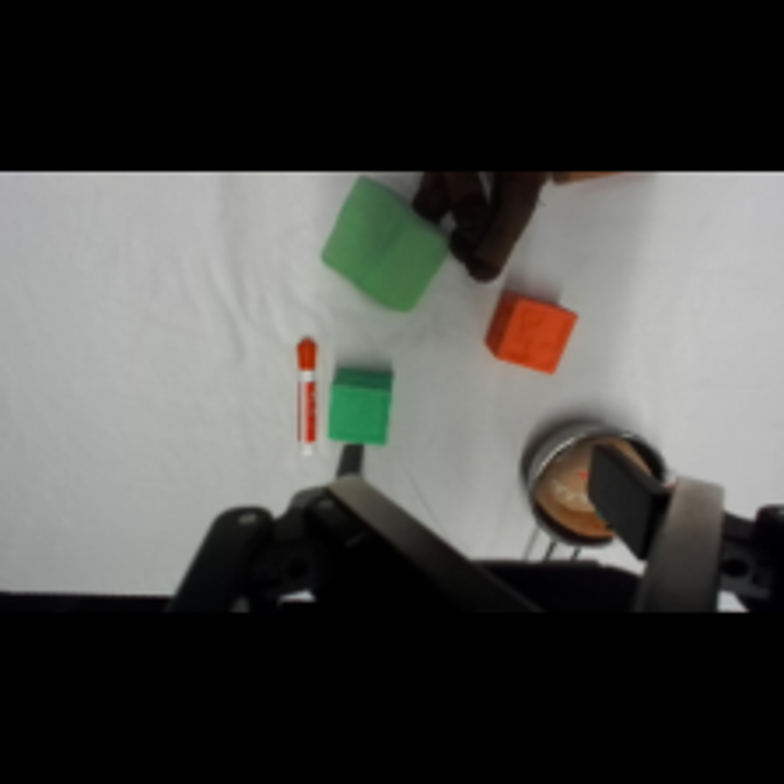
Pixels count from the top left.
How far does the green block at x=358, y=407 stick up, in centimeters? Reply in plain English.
Its top is 4.9 cm up.
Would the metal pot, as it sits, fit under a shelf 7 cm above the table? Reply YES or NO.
YES
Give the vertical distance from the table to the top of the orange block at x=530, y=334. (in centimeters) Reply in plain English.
Its top is 5.2 cm up.
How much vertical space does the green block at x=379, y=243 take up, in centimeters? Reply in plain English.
Its top is 4.7 cm up.
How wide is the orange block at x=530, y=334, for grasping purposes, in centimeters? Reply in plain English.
Maybe 6.3 cm.
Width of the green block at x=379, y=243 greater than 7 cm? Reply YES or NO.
YES
